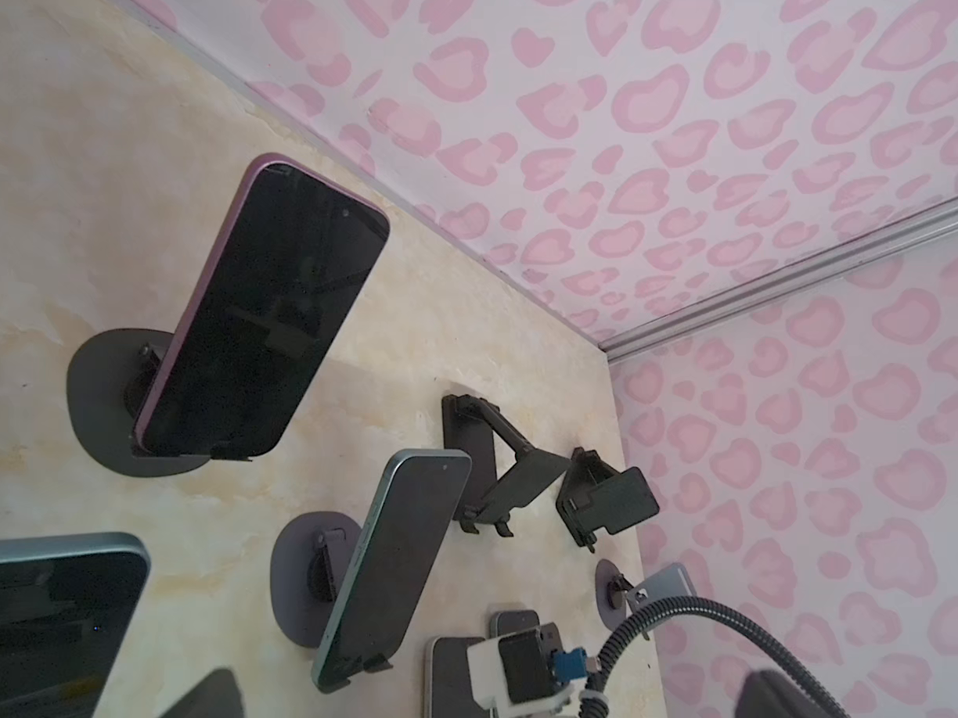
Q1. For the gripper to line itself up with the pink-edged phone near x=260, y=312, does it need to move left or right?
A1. left

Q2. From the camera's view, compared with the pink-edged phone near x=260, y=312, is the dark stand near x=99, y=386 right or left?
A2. left

